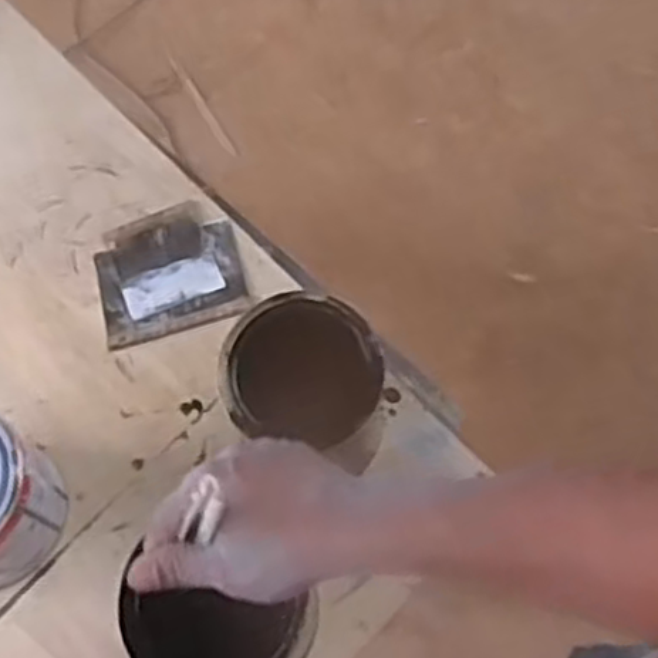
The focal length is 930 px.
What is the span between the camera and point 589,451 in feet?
5.001

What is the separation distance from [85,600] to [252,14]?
1382 mm

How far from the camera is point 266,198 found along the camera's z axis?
65.48 inches

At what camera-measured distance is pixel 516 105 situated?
1712 mm

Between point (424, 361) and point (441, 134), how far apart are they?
44.0 centimetres

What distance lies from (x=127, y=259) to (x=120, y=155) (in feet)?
0.350

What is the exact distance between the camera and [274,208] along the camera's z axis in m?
1.653

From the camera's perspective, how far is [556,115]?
5.544ft

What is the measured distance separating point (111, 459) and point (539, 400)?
955 millimetres

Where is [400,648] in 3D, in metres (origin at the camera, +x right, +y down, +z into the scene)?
(0.104, 0.436, 1.391)

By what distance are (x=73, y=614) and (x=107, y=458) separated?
10.8cm

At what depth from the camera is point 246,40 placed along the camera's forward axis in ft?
5.916

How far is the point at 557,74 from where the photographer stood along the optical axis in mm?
1715

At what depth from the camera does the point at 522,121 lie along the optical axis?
1700mm

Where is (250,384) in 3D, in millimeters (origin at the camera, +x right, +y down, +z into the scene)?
(-49, 33, 623)

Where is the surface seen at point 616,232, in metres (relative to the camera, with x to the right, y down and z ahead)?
(0.502, -0.171, 1.594)

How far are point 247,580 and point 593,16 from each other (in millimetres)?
1553

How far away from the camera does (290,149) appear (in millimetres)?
1715
